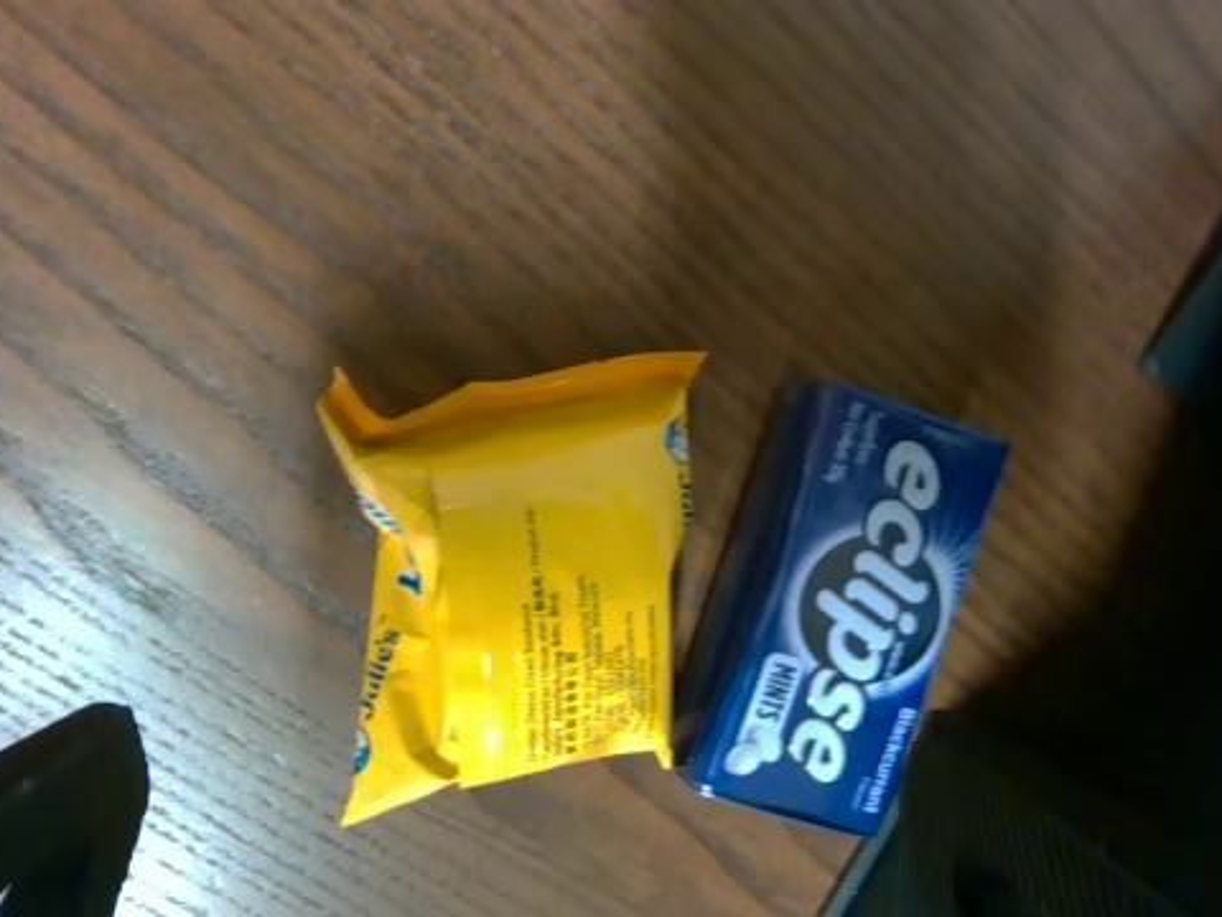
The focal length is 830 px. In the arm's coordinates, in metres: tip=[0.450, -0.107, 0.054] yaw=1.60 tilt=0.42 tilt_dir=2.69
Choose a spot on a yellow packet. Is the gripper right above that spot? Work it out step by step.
Yellow packet: at (520, 482)
Going straight down, the gripper lands at: (473, 670)
Offset right in the picture ≈ 0.008 m
Offset up in the picture ≈ 0.028 m
Picture right, in the arm's axes = (cos(yaw), sin(yaw)) = (cos(1.60), sin(1.60)) = (-0.029, 1.000)
Picture up, in the arm's axes = (-sin(yaw), cos(yaw)) = (-1.000, -0.029)
Move = offset right × picture right + offset up × picture up = 0.008 × (-0.029, 1.000) + 0.028 × (-1.000, -0.029) = (-0.028, 0.007) m
New position = tip + move = (0.450, -0.107) + (-0.028, 0.007) = (0.422, -0.100) m
Distance to move = √((-0.028)² + 0.007²) = 0.029 m
Lined up (within 0.02 m)? 0.029 ≥ 0.02, so no
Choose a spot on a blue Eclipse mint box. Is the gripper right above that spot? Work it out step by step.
Blue Eclipse mint box: at (854, 538)
Going straight down, the gripper lands at: (473, 670)
Offset right in the picture ≈ 0.069 m
Offset up in the picture ≈ 0.017 m
Picture right, in the arm's axes = (cos(yaw), sin(yaw)) = (cos(1.60), sin(1.60)) = (-0.029, 1.000)
Picture up, in the arm's axes = (-sin(yaw), cos(yaw)) = (-1.000, -0.029)
Move = offset right × picture right + offset up × picture up = 0.069 × (-0.029, 1.000) + 0.017 × (-1.000, -0.029) = (-0.019, 0.069) m
New position = tip + move = (0.450, -0.107) + (-0.019, 0.069) = (0.431, -0.038) m
Distance to move = √((-0.019)² + 0.069²) = 0.072 m
Lined up (within 0.02 m)? 0.072 ≥ 0.02, so no
